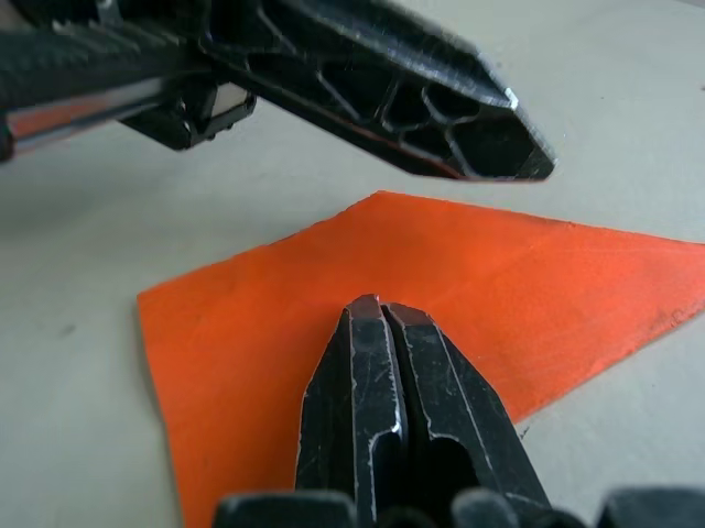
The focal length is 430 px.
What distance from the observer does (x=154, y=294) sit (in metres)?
0.11

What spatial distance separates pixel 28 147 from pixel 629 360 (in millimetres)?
133

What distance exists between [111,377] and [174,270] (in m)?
0.03

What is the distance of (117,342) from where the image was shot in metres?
0.11

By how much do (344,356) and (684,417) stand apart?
0.08 meters

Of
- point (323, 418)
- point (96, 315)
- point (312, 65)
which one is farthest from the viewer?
point (96, 315)

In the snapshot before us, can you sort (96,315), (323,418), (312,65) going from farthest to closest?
1. (96,315)
2. (312,65)
3. (323,418)

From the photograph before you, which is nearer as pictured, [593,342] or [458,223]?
[593,342]

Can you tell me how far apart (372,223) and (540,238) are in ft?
0.15

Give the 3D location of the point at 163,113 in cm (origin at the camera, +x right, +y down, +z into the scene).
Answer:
(-4.5, -3.5, 10.1)

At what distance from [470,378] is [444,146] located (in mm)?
49

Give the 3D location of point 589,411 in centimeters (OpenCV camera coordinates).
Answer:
(5.2, 3.3, 9.4)

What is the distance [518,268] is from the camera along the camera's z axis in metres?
0.11

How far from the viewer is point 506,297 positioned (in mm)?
109

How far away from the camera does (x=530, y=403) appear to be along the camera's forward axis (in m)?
0.09

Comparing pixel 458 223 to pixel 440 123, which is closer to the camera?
pixel 440 123

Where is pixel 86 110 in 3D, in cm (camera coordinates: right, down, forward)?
(-4.9, -2.8, 7.8)

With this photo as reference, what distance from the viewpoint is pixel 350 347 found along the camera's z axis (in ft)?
0.23

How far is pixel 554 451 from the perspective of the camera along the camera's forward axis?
0.292 ft

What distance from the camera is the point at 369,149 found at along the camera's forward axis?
0.10 meters

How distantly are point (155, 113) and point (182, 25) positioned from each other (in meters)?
0.02

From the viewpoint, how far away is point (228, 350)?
0.10m

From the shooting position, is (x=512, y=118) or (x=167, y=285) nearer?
(x=512, y=118)
